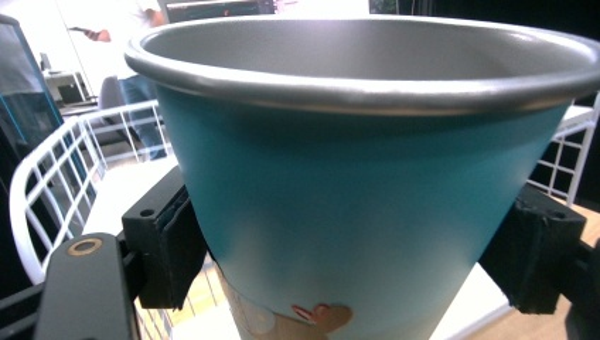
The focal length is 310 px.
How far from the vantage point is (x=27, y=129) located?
1157mm

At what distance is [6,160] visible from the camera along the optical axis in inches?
38.64

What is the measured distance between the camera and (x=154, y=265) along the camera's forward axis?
2.84 inches

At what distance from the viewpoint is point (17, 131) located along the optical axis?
107.1 cm

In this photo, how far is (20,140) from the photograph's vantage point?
1.072 m

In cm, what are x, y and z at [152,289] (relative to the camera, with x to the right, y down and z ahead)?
(-3.6, 2.9, 7.5)

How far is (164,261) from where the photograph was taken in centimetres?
7.2

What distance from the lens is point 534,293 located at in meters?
0.074

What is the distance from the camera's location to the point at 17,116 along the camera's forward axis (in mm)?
1113

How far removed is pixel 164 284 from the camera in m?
0.074
